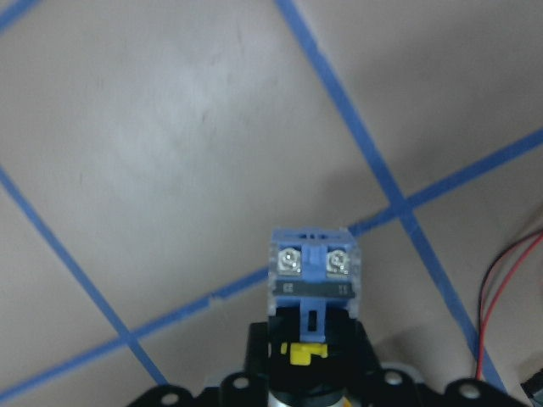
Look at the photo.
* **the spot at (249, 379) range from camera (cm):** 11.3
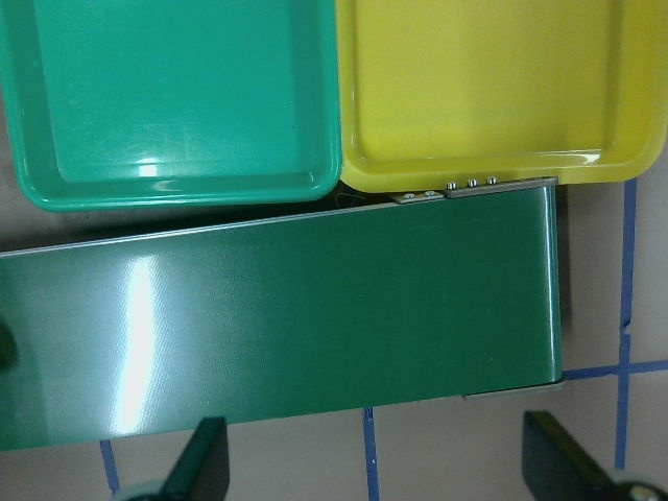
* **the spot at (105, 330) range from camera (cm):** 35.5
